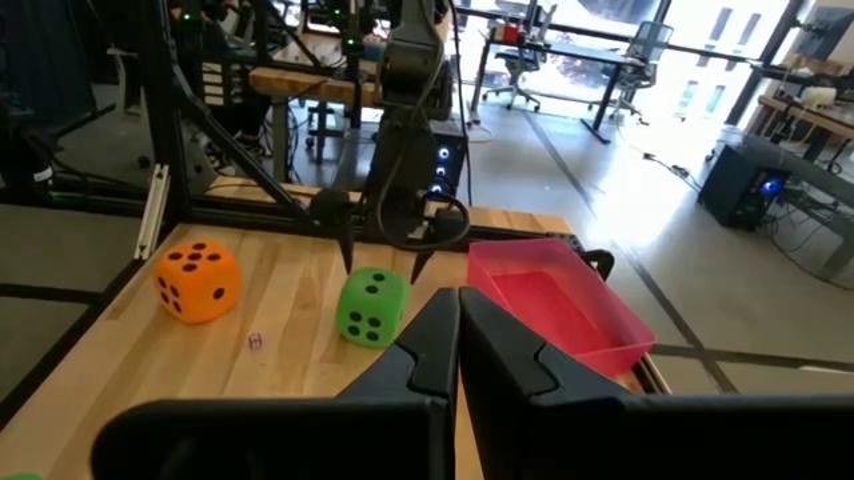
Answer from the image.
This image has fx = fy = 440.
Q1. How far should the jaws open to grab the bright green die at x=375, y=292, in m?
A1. 0.080 meters.

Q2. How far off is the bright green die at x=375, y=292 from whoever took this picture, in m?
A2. 0.555 meters.

